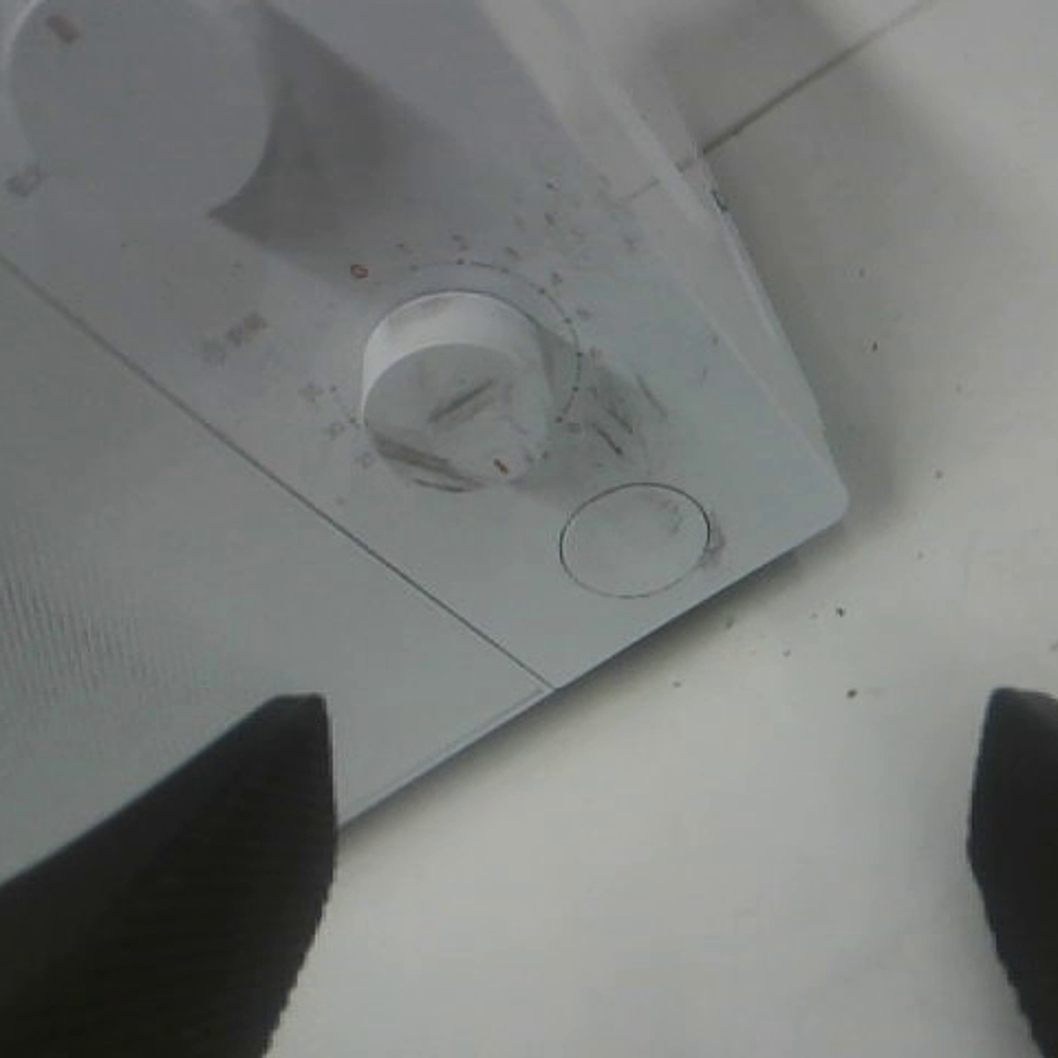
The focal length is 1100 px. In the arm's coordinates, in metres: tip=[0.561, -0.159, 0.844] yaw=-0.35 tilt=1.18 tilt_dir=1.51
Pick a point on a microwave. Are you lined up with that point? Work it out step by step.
Microwave: at (144, 596)
Going straight down, the gripper lands at: (1011, 1027)
Error right in the image ≈ -0.143 m
Error up in the image ≈ 0.089 m
Image right, in the arm's axes = (cos(yaw), sin(yaw)) = (cos(-0.35), sin(-0.35)) = (0.939, -0.343)
Image up, in the arm's axes = (-sin(yaw), cos(yaw)) = (0.343, 0.939)
Move = error right × image right + error up × image up = -0.143 × (0.939, -0.343) + 0.089 × (0.343, 0.939) = (-0.104, 0.133) m
Target = tip + move = (0.561, -0.159) + (-0.104, 0.133) = (0.457, -0.026) m
Distance to move = √((-0.104)² + 0.133²) = 0.169 m
Lined up (within 0.02 m)? 0.169 ≥ 0.02, so no
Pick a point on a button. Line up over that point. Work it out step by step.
Button: at (638, 541)
Going straight down, the gripper lands at: (1011, 1027)
Error right in the image ≈ -0.052 m
Error up in the image ≈ 0.105 m
Image right, in the arm's axes = (cos(yaw), sin(yaw)) = (cos(-0.35), sin(-0.35)) = (0.939, -0.343)
Image up, in the arm's axes = (-sin(yaw), cos(yaw)) = (0.343, 0.939)
Move = error right × image right + error up × image up = -0.052 × (0.939, -0.343) + 0.105 × (0.343, 0.939) = (-0.013, 0.116) m
Target = tip + move = (0.561, -0.159) + (-0.013, 0.116) = (0.548, -0.043) m
Distance to move = √((-0.013)² + 0.116²) = 0.117 m
Lined up before moving (within 0.02 m)? 0.117 ≥ 0.02, so no
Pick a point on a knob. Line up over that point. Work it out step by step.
Knob: at (457, 391)
Going straight down, the gripper lands at: (1011, 1027)
Error right in the image ≈ -0.047 m
Error up in the image ≈ 0.093 m
Image right, in the arm's axes = (cos(yaw), sin(yaw)) = (cos(-0.35), sin(-0.35)) = (0.939, -0.343)
Image up, in the arm's axes = (-sin(yaw), cos(yaw)) = (0.343, 0.939)
Move = error right × image right + error up × image up = -0.047 × (0.939, -0.343) + 0.093 × (0.343, 0.939) = (-0.012, 0.103) m
Target = tip + move = (0.561, -0.159) + (-0.012, 0.103) = (0.549, -0.056) m
Distance to move = √((-0.012)² + 0.103²) = 0.104 m
Lined up before moving (within 0.02 m)? 0.104 ≥ 0.02, so no
